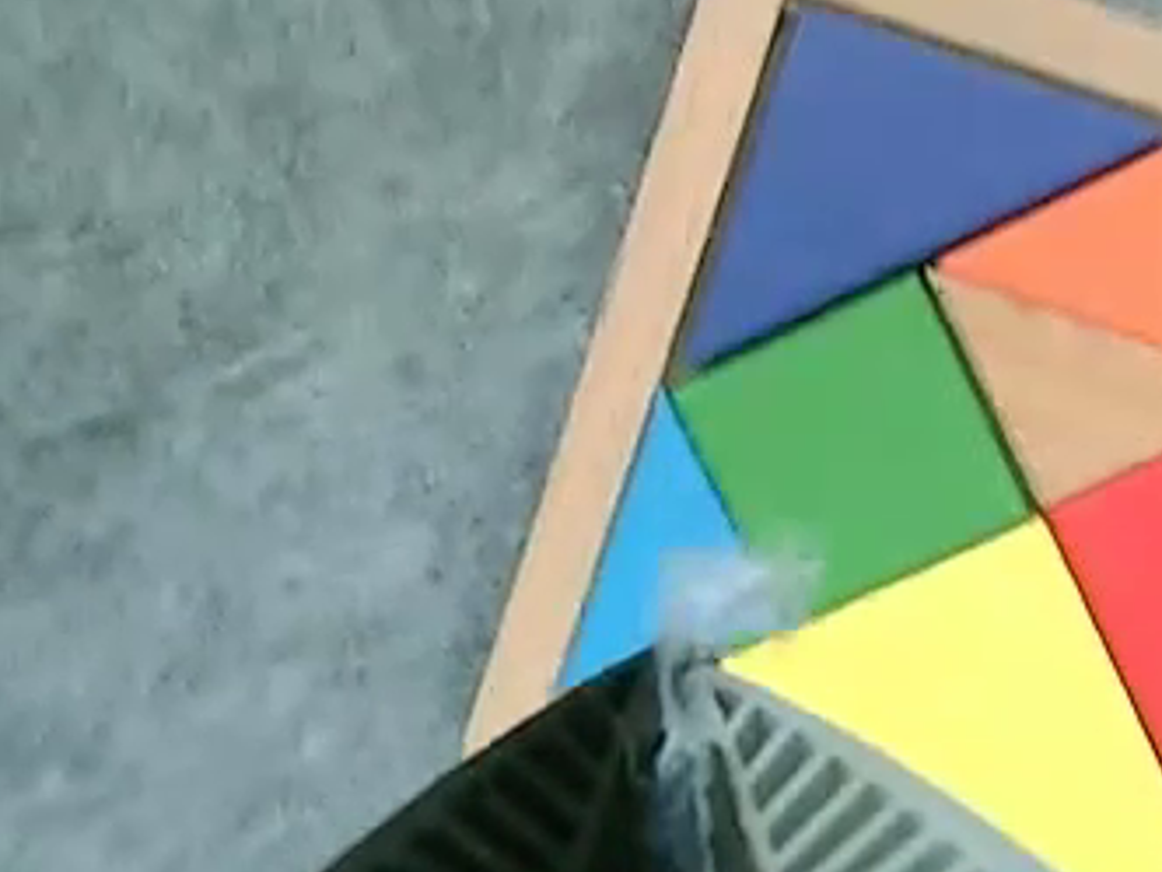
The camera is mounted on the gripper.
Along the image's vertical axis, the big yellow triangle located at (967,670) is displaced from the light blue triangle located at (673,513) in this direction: down.
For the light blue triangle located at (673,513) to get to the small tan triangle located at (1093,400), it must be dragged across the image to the right.
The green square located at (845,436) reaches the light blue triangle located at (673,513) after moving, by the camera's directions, 22 millimeters to the left, 10 millimeters down and 4 millimeters forward.
